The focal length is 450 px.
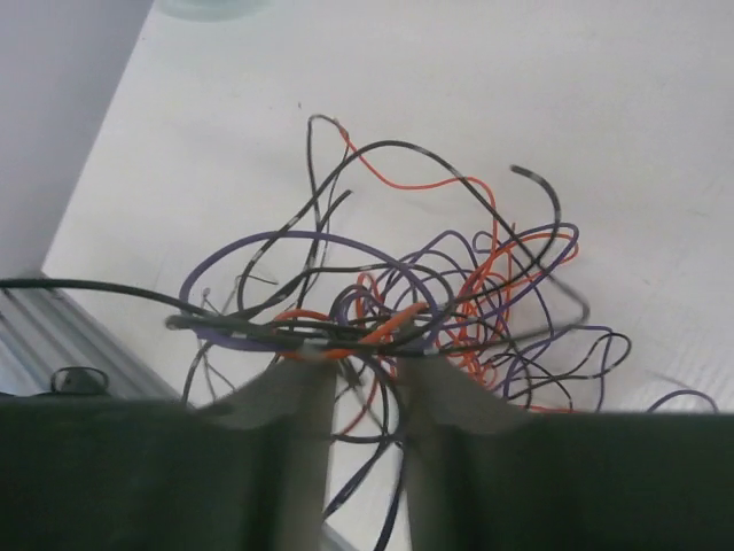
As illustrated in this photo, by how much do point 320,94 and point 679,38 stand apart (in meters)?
0.257

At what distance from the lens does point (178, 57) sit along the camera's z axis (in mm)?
485

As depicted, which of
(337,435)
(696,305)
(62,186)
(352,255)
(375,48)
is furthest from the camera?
(62,186)

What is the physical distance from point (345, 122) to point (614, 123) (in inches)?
7.69

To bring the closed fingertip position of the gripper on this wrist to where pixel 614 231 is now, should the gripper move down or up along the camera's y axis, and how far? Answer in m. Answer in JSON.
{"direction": "up", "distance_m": 0.045}

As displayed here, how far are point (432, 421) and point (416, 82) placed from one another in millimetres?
324

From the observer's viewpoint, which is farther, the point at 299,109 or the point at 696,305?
the point at 299,109

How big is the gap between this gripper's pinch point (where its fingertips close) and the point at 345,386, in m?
0.177

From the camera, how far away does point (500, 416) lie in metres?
0.070

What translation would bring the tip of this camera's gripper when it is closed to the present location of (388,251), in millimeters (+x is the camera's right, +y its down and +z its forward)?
(13, -36, 172)

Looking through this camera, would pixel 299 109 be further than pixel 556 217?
Yes

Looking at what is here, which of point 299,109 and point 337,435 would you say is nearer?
point 337,435

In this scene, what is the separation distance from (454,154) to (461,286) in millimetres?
95

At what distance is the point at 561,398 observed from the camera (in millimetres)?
252

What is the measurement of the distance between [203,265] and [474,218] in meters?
0.246

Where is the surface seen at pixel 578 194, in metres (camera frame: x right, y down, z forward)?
(0.127, -0.051, 0.273)

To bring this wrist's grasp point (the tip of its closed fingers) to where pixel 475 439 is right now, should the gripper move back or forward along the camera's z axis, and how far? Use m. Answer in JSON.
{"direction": "back", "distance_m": 0.108}

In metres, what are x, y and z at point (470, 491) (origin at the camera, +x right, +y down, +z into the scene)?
(0.012, 0.027, 0.055)

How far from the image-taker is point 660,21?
274 mm

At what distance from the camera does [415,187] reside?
0.322 metres

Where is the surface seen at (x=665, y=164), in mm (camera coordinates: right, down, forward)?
(170, -65, 256)

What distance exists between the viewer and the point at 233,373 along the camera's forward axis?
1.195ft

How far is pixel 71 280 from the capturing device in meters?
0.495

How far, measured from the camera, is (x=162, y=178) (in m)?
0.453

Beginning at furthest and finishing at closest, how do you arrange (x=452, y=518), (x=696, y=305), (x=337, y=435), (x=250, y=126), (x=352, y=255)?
1. (x=250, y=126)
2. (x=352, y=255)
3. (x=337, y=435)
4. (x=696, y=305)
5. (x=452, y=518)

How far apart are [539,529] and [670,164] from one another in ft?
0.930

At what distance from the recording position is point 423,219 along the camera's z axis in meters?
0.314
